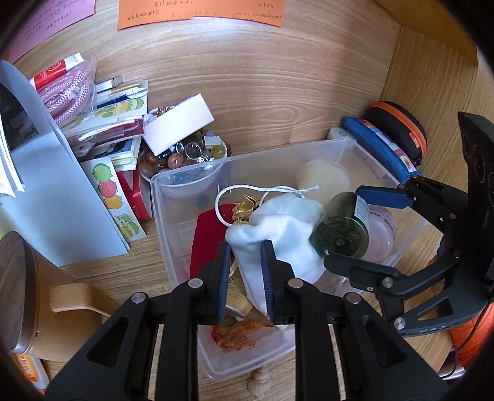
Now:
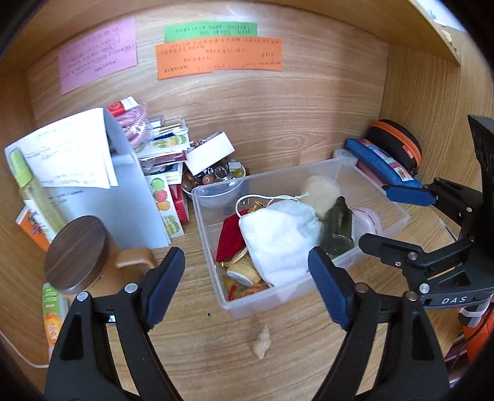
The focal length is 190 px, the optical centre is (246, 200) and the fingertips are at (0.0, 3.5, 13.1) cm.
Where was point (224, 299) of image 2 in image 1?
[212, 366]
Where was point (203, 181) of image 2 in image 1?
[168, 163]
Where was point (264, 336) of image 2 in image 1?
[264, 377]
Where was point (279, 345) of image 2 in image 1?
[282, 383]
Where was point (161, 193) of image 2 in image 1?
[108, 185]
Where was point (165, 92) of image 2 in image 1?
[126, 44]
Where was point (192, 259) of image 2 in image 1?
[159, 272]
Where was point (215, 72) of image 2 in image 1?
[194, 19]
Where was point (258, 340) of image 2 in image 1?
[257, 382]
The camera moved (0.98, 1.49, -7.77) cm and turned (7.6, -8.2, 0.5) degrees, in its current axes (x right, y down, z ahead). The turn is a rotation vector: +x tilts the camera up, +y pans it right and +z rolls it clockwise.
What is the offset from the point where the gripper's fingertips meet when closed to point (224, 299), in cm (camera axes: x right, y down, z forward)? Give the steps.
Same point in image 1: (212, 366)
Lens distortion: too large to triangulate
Depth ≈ 13.4 cm
Right of the camera ≈ -1.8 cm
Down from the camera ≈ 7.8 cm
From the fingertips = (right, down, depth) - fingertips = (-1.8, 7.8, 13.4) - (0.0, 3.5, 13.1) = (-1.8, 4.3, 0.3) cm
Between the fingers? no
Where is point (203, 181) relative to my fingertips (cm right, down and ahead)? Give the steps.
Same point in image 1: (168, 163)
Lens distortion: small
Without the rotation = (168, 163) rotated by (-7.6, 8.2, -0.5) degrees = (199, 190)
Parallax in y = 190 - 181 = 9 px, too small to triangulate
Depth ≈ 27.0 cm
Right of the camera ≈ -6.3 cm
Down from the camera ≈ -2.7 cm
From the fingertips = (right, down, depth) - fingertips = (-6.3, -2.7, 27.0) - (0.0, 3.5, 13.1) = (-6.3, -6.2, 13.9) cm
Between the fingers? no
